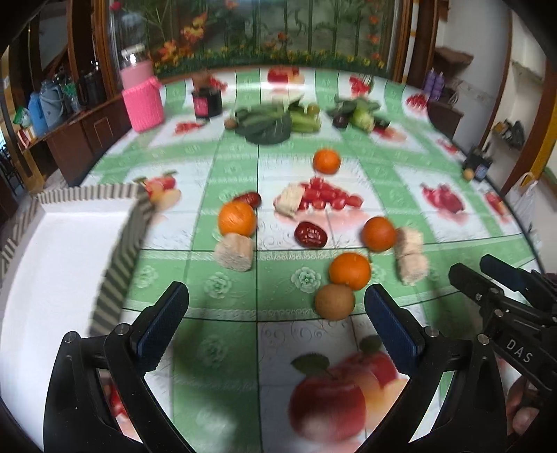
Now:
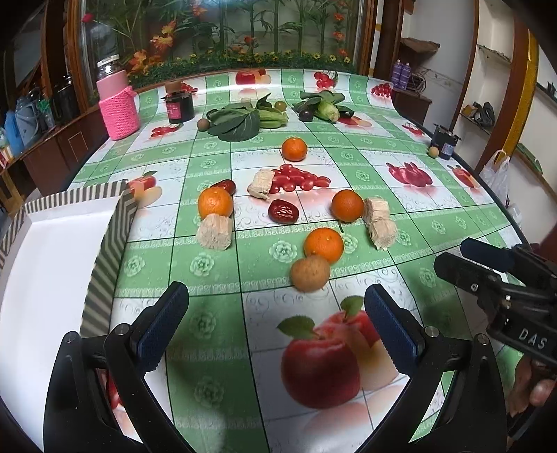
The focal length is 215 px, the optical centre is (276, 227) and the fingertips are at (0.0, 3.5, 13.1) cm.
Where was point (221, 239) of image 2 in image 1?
[241, 262]
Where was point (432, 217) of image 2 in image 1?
[461, 249]
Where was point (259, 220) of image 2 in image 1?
[284, 241]
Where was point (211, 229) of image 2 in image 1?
[230, 251]
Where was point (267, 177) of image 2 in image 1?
[297, 195]
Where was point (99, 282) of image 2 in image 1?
[106, 294]
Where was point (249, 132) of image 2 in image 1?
[279, 136]
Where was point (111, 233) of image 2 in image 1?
[123, 239]
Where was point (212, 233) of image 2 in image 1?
[232, 256]
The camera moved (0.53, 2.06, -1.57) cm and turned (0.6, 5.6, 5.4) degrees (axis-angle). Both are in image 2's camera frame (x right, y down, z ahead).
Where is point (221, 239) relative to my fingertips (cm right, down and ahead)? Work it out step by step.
In image 1: (241, 262)
Lens distortion: small
Without the rotation = (241, 262) rotated by (-0.6, -5.6, -5.4) degrees = (223, 269)
Shift in y = 269 - 239 = 30 px
Pixels from centre = 269 - 227 = 42 px
Depth = (focal length · move down - pixels from centre · move ahead) / shift = (215 · 2.06 - 42 · (-1.57)) / 30 = (442.9 - (-65.94)) / 30 = 508.84 / 30 = 17.0 cm
Right of the camera = (x - centre x) · depth / focal length = (221 - 276) · 17.0 / 215 = -4.3 cm
Down from the camera = (y - centre y) · depth / focal length = (239 - 227) · 17.0 / 215 = 0.9 cm
Offset = (right, down, depth) - fingertips = (-4.3, 0.9, 17.0) - (0.0, 3.5, 13.1) = (-4.3, -2.6, 3.9) cm
Between the fingers? no
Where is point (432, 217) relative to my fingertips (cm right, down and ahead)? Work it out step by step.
In image 1: (461, 249)
Lens distortion: too large to triangulate
Depth ≈ 21.8 cm
Right of the camera ≈ 19.6 cm
Down from the camera ≈ -1.3 cm
Offset = (right, down, depth) - fingertips = (19.6, -1.3, 21.8) - (0.0, 3.5, 13.1) = (19.6, -4.8, 8.7) cm
Between the fingers? no
